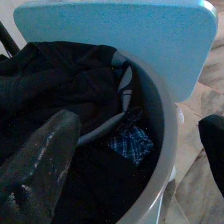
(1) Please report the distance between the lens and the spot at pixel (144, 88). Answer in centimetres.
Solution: Approx. 26.6 cm.
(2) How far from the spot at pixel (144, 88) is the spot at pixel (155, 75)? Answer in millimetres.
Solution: Approx. 27 mm.
